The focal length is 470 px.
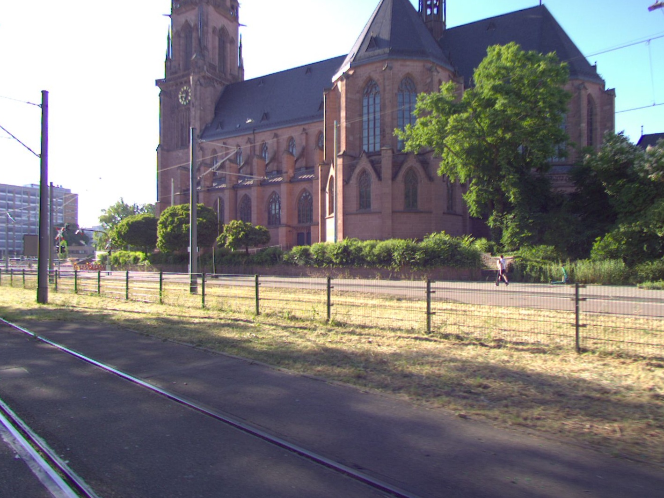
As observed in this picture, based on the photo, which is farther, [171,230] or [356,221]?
[171,230]

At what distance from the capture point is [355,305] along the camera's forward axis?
10.3 meters

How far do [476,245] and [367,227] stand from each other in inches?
551

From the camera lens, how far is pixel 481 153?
35.9m

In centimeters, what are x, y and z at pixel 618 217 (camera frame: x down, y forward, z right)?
(-197, 3084, 1875)

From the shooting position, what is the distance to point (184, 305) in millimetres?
9990

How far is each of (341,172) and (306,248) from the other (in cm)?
883

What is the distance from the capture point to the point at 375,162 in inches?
1762

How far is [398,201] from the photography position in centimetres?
4392

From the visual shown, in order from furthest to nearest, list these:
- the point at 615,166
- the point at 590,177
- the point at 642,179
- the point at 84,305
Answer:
the point at 590,177
the point at 615,166
the point at 642,179
the point at 84,305

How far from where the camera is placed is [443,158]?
39535mm

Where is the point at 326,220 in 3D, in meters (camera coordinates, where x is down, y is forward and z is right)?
(-2.91, 49.45, -0.60)

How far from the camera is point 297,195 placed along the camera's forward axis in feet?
204

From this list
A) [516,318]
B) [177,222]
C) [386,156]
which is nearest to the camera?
[516,318]

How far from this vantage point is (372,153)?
45.1m

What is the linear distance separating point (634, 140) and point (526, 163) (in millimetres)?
8700

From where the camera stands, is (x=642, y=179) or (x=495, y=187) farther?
(x=495, y=187)

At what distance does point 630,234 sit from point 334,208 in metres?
22.0

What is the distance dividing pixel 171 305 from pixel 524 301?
9.06 m

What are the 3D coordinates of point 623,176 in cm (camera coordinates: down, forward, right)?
(-472, 3150, 1945)

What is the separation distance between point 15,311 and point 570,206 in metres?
34.6

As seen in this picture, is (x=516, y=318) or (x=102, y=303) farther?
(x=102, y=303)

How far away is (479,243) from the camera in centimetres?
3252
